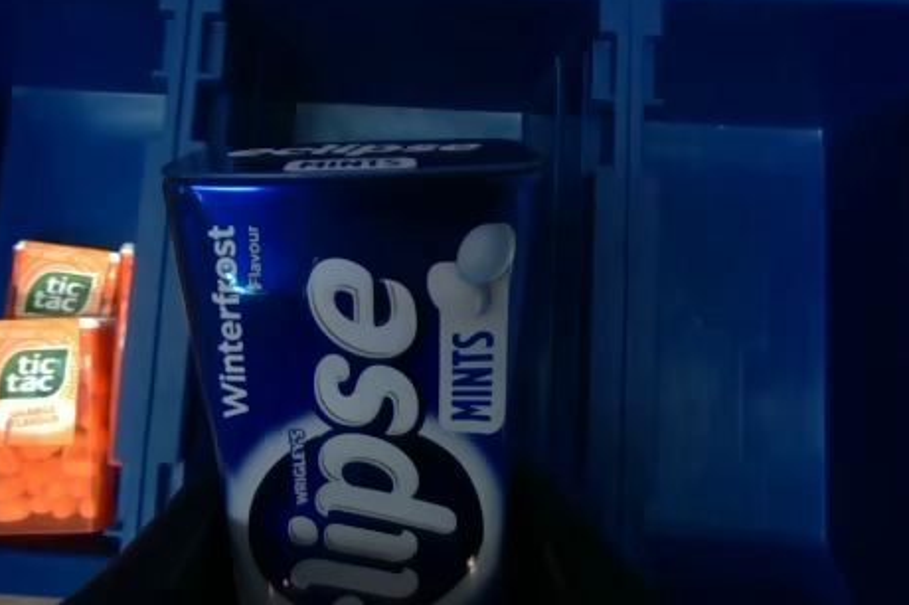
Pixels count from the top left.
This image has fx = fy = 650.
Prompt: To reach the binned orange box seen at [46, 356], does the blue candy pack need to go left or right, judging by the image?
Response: Left.

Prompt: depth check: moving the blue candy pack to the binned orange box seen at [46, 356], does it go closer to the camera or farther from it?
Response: Farther.

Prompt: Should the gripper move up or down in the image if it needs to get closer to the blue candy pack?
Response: Up.

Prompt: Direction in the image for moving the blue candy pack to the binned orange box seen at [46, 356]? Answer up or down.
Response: Down.

